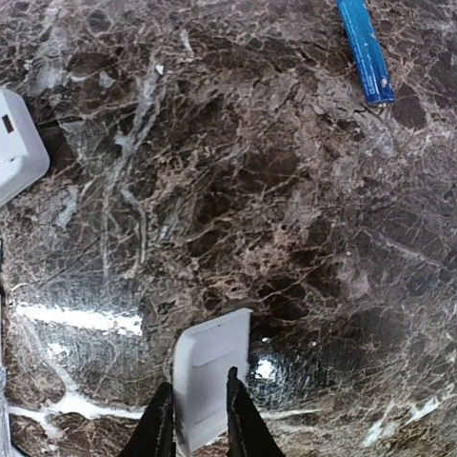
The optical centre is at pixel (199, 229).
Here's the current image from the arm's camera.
Operator: If the gripper's fingertips are the origin and the axes are the camera's (x right, y down, z forward), what are the blue battery's coordinates in meters?
Robot: (0.057, -0.110, -0.004)
